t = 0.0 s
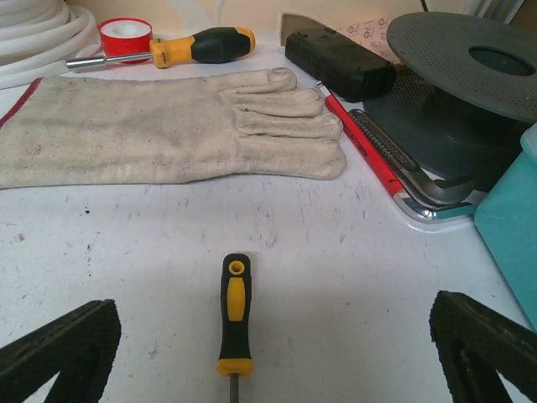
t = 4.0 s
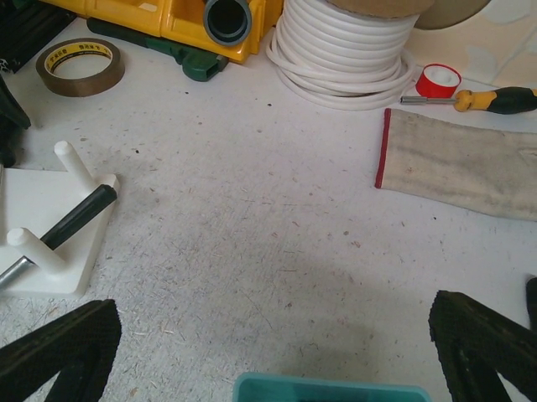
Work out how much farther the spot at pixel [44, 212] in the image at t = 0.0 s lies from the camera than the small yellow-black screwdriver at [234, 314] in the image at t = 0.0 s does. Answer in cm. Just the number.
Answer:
4
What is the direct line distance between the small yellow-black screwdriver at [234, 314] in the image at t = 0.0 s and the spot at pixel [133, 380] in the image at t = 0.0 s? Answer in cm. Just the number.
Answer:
5
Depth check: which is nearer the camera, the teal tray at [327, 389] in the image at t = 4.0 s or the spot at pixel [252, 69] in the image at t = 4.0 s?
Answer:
teal tray at [327, 389] in the image at t = 4.0 s
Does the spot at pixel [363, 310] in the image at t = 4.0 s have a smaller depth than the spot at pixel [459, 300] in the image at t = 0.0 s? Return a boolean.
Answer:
False
